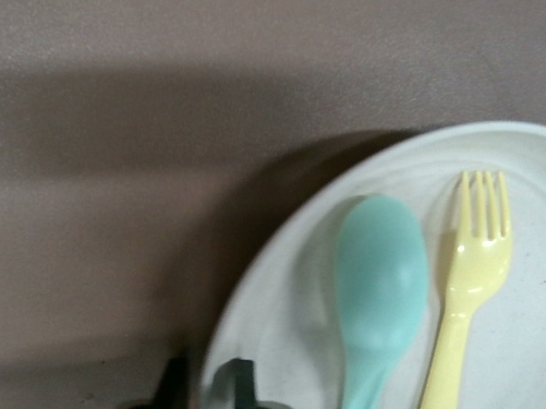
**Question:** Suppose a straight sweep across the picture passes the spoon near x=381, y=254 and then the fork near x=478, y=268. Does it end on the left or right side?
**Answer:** right

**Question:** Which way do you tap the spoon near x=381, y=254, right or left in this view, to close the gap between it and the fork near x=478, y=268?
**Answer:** right

